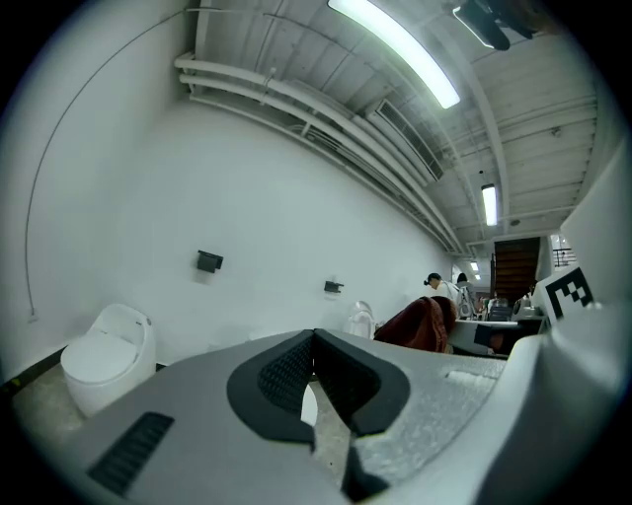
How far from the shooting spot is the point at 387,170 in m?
1.62

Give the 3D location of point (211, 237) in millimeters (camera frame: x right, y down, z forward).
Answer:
(-822, -126, 1039)

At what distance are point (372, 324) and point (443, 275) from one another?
11.240 feet

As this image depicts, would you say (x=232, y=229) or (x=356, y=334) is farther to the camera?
(x=356, y=334)

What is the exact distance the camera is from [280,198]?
1.33 metres

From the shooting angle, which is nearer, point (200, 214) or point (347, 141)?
point (200, 214)

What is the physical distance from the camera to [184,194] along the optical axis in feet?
3.06

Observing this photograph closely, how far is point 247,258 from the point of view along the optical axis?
45.81 inches

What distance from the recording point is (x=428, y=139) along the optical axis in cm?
125.1

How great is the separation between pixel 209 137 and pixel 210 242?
3.377 ft

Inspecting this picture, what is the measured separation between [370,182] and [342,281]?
1380 millimetres

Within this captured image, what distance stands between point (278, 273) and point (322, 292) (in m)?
0.49

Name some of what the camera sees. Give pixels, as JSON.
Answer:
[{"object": "cloth", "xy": [420, 324]}]

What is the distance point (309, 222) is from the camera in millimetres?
1461

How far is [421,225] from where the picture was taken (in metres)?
2.69

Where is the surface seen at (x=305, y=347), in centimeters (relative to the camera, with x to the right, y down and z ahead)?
(-0.7, 6.5, 9.1)

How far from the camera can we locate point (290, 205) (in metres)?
1.38

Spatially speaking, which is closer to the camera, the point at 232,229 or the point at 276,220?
the point at 232,229
